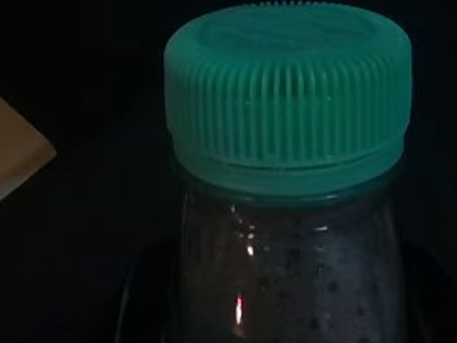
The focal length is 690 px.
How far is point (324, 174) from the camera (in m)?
0.070
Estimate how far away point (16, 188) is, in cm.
66.5
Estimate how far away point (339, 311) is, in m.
0.075
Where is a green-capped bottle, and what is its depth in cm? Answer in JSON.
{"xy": [287, 223], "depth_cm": 7.2}
